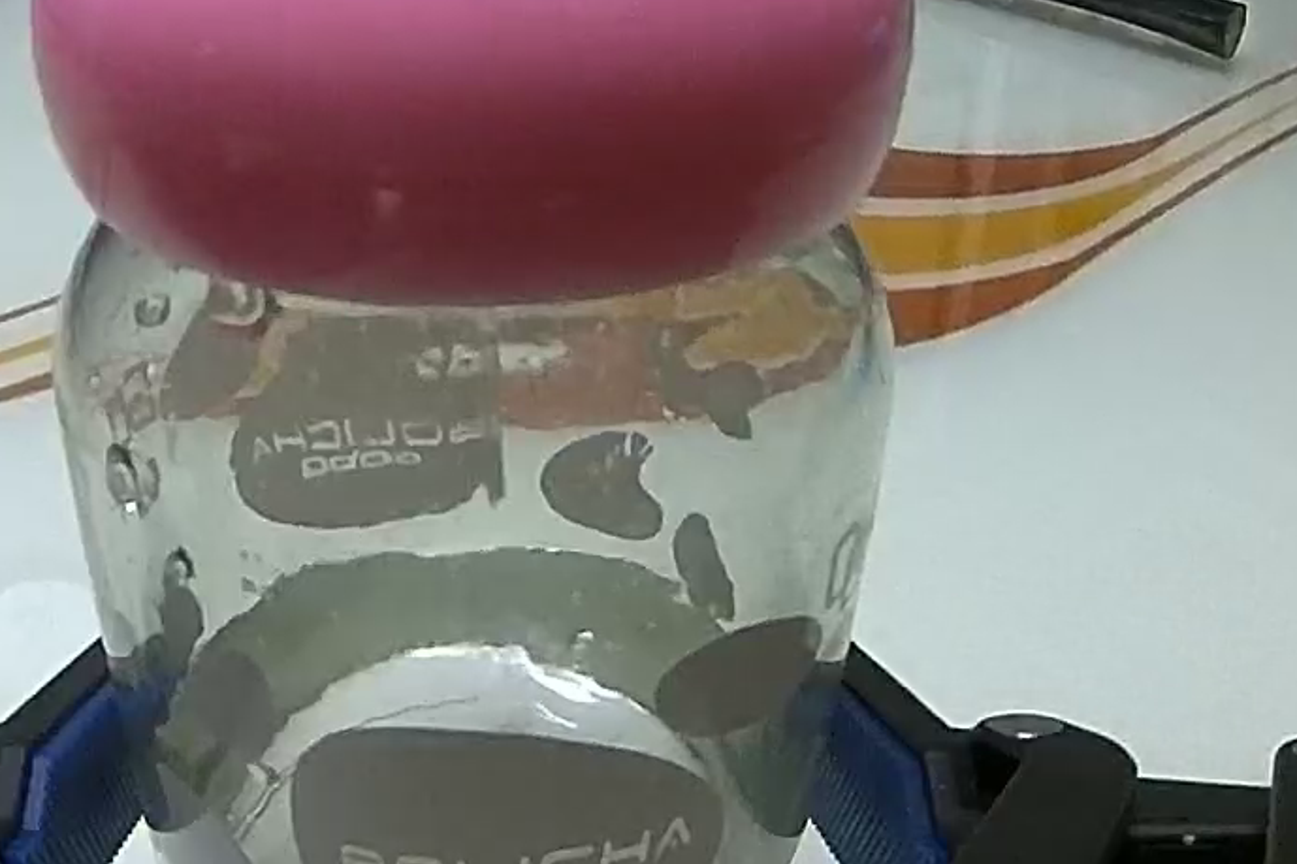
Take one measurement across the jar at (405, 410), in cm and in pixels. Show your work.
Physical size ~ 6.0 cm
Endpoints: (61, 410), (885, 410)
Size in pixels = 885 - 61 = 824 px
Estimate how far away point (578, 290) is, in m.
0.081
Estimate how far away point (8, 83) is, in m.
0.459
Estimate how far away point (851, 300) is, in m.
0.097
